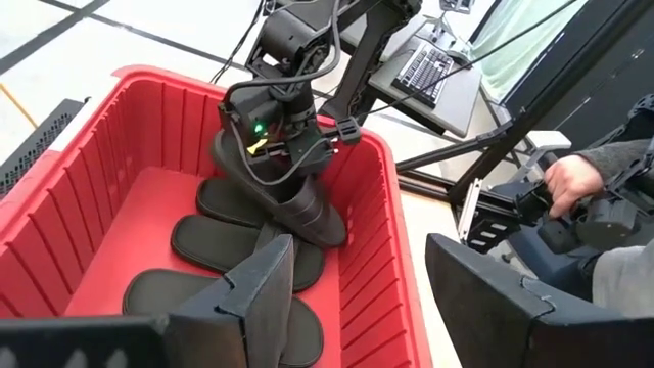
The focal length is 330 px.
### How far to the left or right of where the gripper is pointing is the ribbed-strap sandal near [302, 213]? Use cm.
My estimate is 5.4 centimetres to the left.

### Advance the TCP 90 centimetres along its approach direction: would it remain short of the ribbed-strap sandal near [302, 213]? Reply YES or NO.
NO

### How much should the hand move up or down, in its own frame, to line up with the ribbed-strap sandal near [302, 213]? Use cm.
It's 16.4 centimetres down in the gripper's frame.

